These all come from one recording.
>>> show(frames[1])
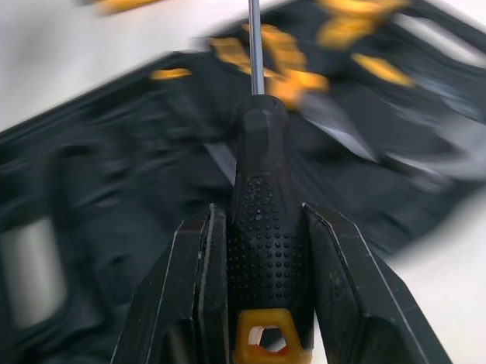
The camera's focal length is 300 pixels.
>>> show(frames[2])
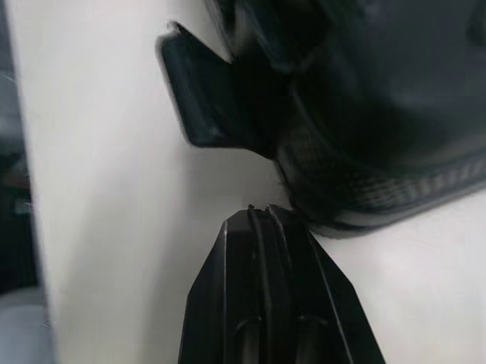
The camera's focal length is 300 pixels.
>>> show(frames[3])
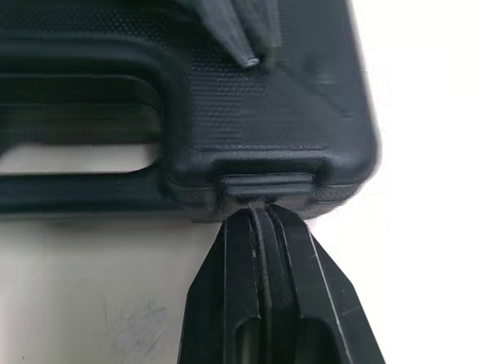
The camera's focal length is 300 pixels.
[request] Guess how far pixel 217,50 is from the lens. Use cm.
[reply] 8.7 centimetres
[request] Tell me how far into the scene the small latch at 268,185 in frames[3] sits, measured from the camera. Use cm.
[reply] 8.4 centimetres
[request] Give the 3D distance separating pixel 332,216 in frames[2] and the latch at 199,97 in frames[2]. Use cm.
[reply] 4.2 centimetres
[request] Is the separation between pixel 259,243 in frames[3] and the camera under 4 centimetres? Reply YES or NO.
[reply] NO
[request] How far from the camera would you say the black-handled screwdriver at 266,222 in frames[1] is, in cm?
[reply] 8.2 centimetres
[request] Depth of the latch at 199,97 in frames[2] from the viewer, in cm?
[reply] 6.6 centimetres
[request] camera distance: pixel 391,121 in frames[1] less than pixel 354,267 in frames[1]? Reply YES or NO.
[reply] NO
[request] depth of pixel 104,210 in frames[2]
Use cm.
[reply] 10.7 centimetres
